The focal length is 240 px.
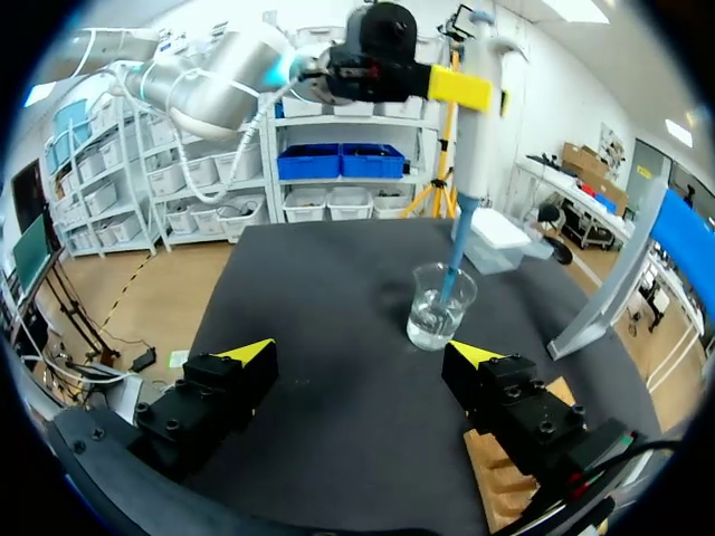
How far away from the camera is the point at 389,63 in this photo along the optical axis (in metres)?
0.135

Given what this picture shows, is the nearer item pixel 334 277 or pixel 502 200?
pixel 334 277

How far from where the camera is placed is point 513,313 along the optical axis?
0.295 metres

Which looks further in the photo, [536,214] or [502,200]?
[502,200]

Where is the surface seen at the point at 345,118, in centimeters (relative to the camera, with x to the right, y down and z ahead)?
(-10.2, -88.3, 128.0)

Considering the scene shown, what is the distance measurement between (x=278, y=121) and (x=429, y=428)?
1.619 metres

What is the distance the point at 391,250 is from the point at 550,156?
3.109 meters

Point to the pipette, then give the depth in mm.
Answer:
(475, 134), 131 mm

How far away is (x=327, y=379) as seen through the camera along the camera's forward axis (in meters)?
0.222

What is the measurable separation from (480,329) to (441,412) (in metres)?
0.130

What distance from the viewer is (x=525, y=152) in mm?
2026

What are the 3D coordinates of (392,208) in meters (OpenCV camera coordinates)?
(0.254, -0.436, 1.922)

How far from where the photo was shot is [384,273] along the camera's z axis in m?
0.367

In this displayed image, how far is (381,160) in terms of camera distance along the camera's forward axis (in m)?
1.427

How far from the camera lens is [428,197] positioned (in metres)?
1.740

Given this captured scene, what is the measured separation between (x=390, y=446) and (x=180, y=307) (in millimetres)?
1608

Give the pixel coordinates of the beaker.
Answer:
[430, 326]

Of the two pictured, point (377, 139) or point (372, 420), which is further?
point (377, 139)

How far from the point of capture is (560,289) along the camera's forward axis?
33.3 centimetres
